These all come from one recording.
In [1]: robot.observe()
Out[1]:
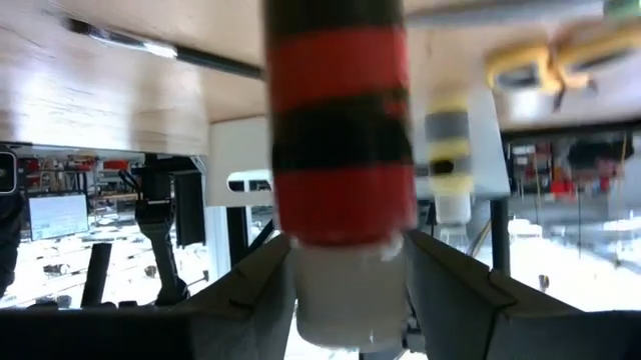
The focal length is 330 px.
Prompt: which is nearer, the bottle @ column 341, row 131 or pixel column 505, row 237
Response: The bottle @ column 341, row 131.

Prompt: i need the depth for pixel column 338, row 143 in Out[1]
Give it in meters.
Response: 0.080 m.

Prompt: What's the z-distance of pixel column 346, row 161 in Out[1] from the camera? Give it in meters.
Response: 0.080 m.

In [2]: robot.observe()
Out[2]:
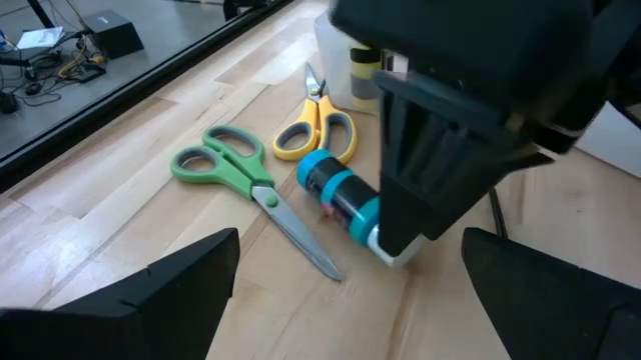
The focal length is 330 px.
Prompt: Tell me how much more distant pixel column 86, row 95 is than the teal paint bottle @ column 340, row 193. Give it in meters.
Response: 2.202 m.

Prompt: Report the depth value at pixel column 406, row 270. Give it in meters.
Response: 0.209 m.

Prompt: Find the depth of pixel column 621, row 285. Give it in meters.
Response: 0.068 m.

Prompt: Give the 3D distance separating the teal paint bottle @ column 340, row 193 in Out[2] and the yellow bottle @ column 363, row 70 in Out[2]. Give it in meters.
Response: 0.141 m.

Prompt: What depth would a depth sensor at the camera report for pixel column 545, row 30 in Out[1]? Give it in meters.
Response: 0.152 m.

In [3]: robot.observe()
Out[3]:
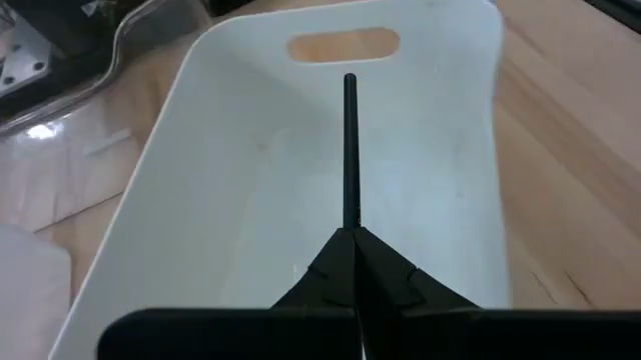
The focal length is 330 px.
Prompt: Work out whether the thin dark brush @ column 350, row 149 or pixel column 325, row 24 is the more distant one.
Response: Pixel column 325, row 24.

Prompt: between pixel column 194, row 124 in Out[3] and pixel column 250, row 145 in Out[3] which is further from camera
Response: Pixel column 250, row 145 in Out[3].

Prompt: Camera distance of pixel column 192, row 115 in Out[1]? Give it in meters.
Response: 0.282 m.

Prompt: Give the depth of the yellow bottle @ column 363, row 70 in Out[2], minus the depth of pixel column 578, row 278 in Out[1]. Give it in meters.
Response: -3.777 m.

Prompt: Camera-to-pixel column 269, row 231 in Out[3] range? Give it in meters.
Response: 0.196 m.

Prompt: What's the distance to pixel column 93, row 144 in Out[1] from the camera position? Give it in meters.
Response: 0.399 m.

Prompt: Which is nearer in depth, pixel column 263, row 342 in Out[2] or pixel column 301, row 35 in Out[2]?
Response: Pixel column 263, row 342 in Out[2].

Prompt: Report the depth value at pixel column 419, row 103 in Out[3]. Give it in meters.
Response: 0.186 m.

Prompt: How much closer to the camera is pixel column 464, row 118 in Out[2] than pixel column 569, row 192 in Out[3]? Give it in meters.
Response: 0.065 m.

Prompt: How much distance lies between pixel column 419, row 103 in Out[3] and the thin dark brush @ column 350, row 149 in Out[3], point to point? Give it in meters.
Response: 0.078 m.

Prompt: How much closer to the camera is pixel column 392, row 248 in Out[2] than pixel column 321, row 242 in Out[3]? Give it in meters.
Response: 0.031 m.

